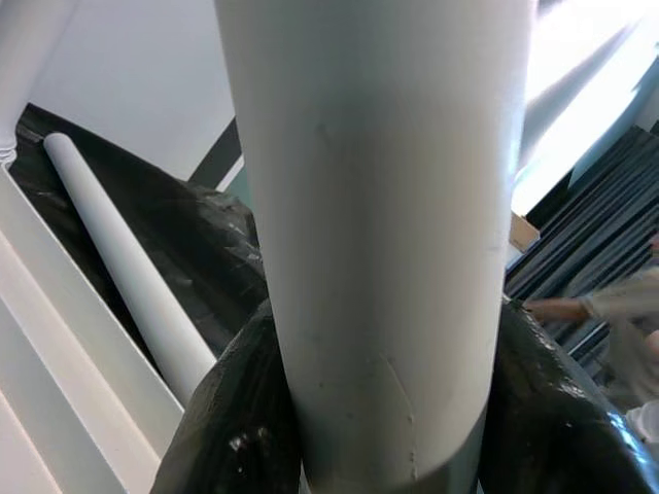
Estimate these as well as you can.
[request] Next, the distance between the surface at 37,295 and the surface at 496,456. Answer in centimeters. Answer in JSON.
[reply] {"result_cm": 26.4}
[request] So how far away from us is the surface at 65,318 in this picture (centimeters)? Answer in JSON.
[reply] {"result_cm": 23.8}
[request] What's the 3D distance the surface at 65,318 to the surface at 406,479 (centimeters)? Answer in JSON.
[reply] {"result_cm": 24.1}
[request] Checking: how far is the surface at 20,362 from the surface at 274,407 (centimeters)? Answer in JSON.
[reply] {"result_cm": 20.1}
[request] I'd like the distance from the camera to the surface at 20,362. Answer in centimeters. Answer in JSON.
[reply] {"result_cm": 19.9}
